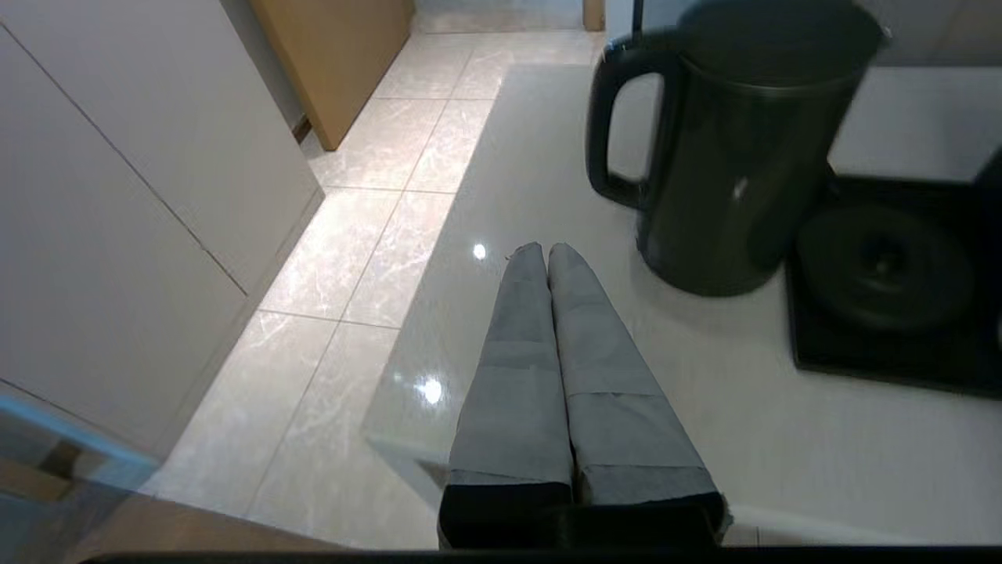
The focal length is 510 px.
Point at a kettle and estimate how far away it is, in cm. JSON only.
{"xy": [760, 61], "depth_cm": 32.4}
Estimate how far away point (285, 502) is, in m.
1.325
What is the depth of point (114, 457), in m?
1.474
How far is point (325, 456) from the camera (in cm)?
138.4
